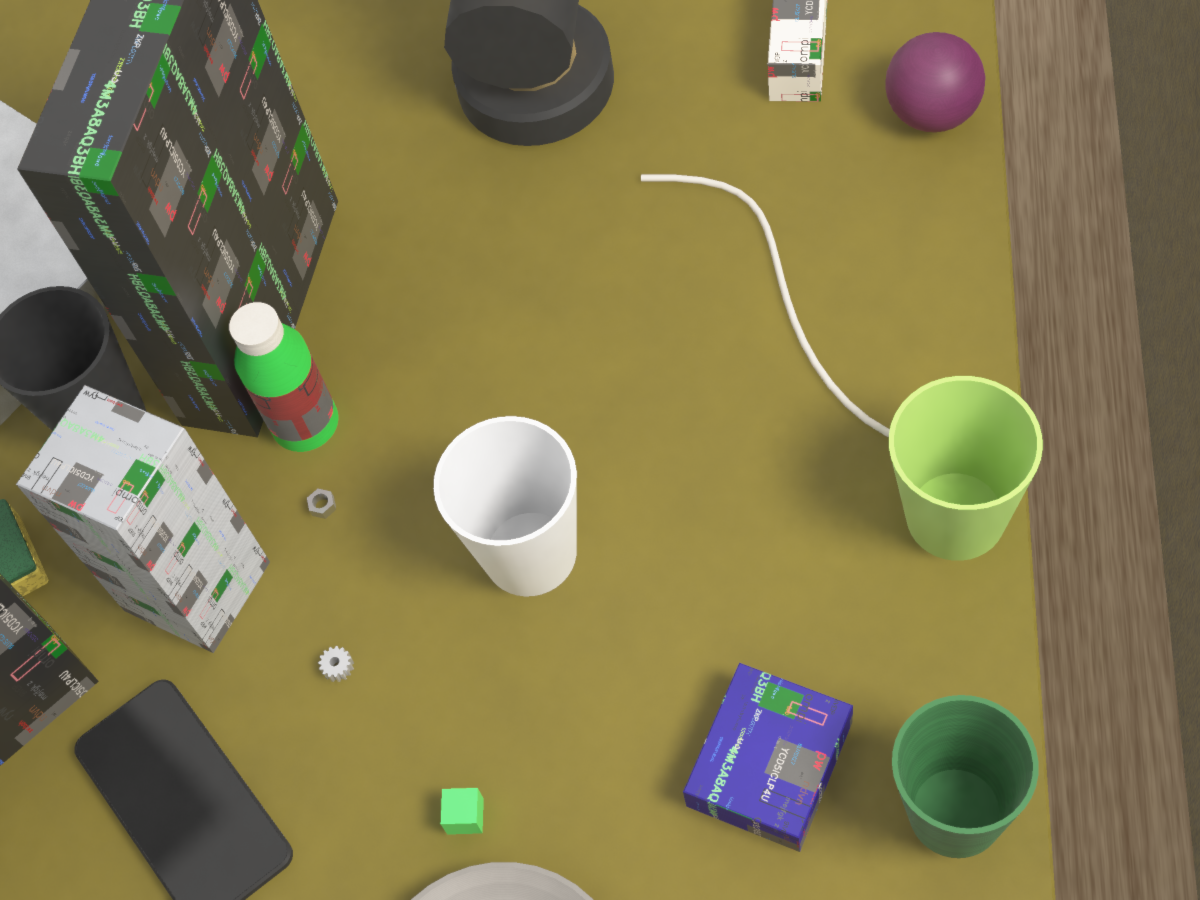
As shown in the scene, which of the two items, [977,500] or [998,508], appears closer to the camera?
[998,508]

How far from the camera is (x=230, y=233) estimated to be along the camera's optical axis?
45.74 inches

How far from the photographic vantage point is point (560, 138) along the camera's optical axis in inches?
52.50

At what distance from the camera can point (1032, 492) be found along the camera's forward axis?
2079 millimetres

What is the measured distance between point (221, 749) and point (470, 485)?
0.220 m

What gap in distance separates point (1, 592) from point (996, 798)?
571mm

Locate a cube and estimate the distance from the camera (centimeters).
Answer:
(462, 811), 109.8 centimeters

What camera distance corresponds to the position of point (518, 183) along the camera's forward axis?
52.24 inches

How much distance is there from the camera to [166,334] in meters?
1.147

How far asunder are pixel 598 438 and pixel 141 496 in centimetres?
31.5

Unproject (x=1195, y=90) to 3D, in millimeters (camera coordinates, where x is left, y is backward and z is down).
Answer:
(-569, -1816, -343)

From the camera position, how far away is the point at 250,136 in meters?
1.170

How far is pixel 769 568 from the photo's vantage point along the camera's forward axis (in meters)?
1.171

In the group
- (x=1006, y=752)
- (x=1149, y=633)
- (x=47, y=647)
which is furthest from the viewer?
(x=1149, y=633)

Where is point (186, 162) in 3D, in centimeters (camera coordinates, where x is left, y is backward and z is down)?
(23.6, -108.7, -16.4)

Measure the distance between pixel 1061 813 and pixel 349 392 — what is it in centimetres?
99.1

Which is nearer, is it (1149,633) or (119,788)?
(119,788)

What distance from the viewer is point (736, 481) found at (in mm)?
1201
